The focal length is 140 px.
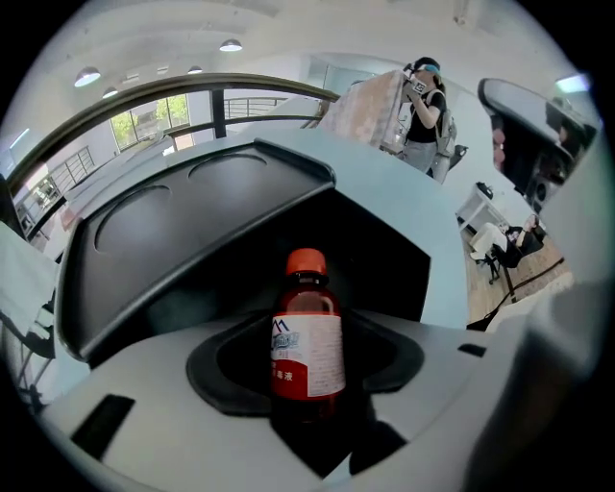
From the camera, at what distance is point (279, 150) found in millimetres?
155

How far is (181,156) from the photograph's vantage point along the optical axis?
325mm

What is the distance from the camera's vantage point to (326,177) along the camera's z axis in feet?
0.442

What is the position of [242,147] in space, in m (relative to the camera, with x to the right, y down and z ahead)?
(-0.080, -0.122, 0.157)

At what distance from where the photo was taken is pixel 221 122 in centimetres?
50.9

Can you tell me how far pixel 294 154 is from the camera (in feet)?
0.477

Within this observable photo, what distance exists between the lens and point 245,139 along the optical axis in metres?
0.458

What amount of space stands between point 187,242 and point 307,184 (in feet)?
0.328

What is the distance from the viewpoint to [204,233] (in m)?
0.075

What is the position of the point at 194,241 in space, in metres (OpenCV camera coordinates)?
(-0.063, 0.000, 0.070)

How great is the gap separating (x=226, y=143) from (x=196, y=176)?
45.5 cm

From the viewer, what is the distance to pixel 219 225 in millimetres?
80

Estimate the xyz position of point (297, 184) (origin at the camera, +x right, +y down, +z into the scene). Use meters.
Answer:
(-0.007, -0.051, 0.121)

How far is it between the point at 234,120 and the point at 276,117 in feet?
0.920

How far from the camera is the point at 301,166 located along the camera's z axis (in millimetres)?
145
